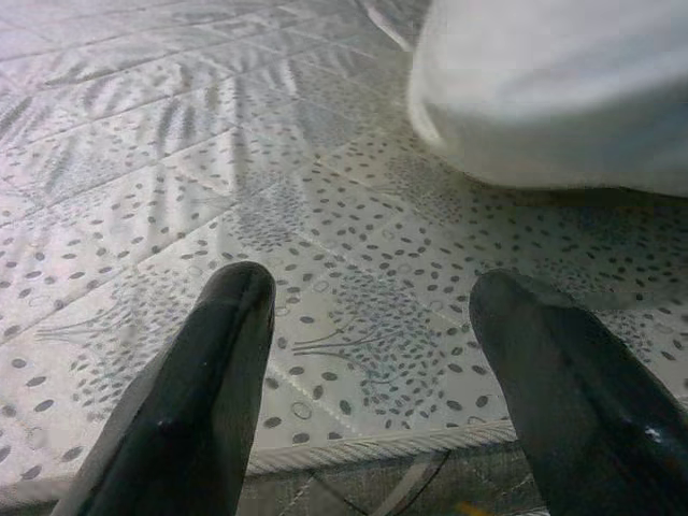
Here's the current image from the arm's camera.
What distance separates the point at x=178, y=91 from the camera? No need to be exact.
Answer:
20 inches
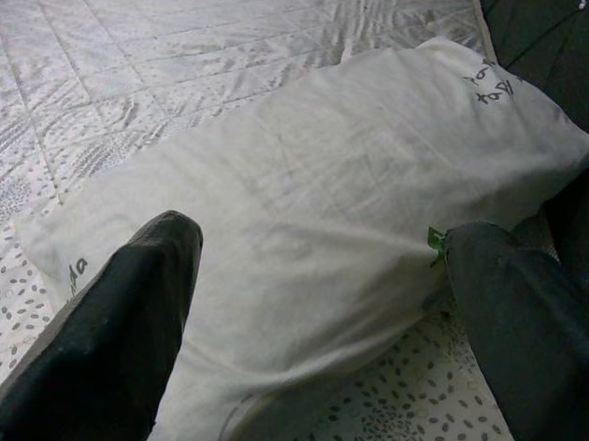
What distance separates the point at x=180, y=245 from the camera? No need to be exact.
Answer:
3 inches
